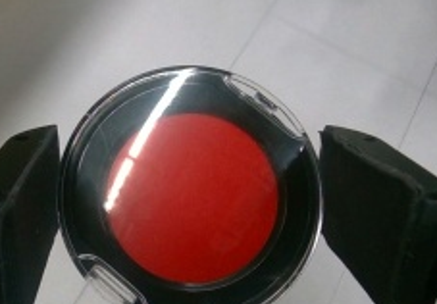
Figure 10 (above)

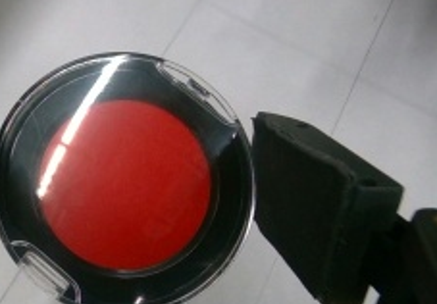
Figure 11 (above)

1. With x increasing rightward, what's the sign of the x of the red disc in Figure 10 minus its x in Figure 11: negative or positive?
positive
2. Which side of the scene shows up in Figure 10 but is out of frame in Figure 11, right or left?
left
